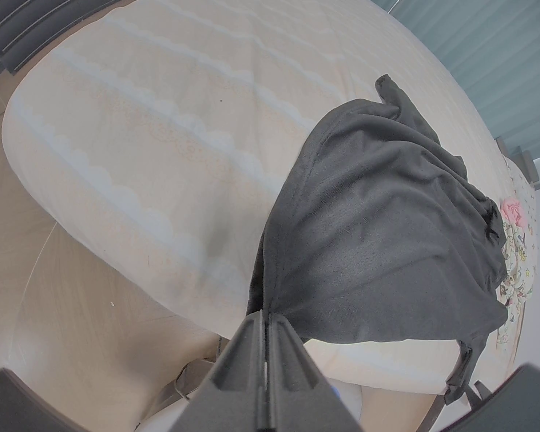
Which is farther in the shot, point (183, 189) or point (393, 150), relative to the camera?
point (393, 150)

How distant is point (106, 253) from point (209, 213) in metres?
0.084

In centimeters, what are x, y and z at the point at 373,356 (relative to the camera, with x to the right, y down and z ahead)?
(10.1, 13.6, 14.3)

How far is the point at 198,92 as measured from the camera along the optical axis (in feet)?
0.469

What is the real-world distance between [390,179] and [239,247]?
0.519ft

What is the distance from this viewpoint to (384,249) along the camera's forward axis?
0.151m

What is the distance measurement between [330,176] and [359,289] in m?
0.095

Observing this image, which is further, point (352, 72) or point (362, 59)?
point (362, 59)

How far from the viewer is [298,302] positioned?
0.126 m

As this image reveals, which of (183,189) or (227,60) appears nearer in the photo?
(183,189)

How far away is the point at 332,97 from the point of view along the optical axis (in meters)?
0.193

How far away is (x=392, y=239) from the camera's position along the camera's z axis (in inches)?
6.17

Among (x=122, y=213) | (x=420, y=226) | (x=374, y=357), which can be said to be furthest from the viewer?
(x=420, y=226)

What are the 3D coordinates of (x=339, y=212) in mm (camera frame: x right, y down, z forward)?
(55, -3, 146)

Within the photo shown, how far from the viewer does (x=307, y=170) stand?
14.4 centimetres

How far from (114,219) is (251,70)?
0.187m

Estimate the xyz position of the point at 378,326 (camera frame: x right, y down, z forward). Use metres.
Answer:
(0.098, 0.098, 0.140)

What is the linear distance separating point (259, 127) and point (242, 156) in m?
0.034

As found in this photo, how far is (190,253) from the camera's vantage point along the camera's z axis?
4.70 inches

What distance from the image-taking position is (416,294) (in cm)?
15.8

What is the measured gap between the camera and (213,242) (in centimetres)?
12.4

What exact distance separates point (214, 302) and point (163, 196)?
0.082 m

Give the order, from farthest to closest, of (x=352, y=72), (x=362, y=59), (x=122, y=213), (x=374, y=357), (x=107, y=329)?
(x=107, y=329) > (x=362, y=59) > (x=352, y=72) > (x=374, y=357) > (x=122, y=213)
